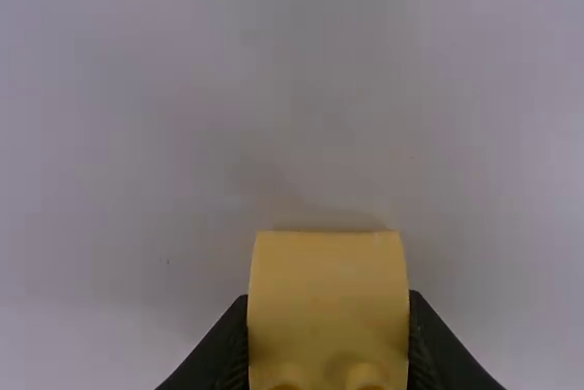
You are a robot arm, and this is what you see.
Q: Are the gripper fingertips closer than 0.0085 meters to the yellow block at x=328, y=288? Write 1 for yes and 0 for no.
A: 0
